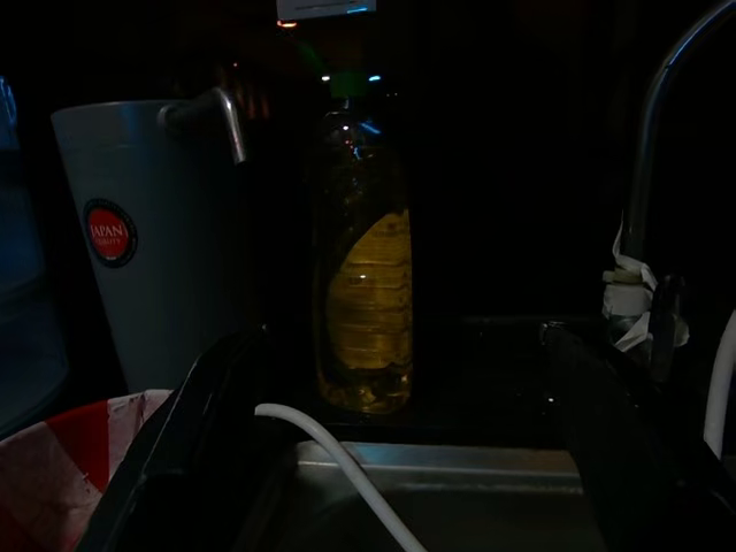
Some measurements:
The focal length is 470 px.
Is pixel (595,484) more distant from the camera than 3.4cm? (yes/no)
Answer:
Yes.
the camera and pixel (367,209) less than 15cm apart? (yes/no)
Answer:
No.
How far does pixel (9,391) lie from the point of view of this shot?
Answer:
39.5cm.
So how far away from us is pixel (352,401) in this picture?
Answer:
39.3cm.
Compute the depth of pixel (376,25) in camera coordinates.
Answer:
38.0cm.
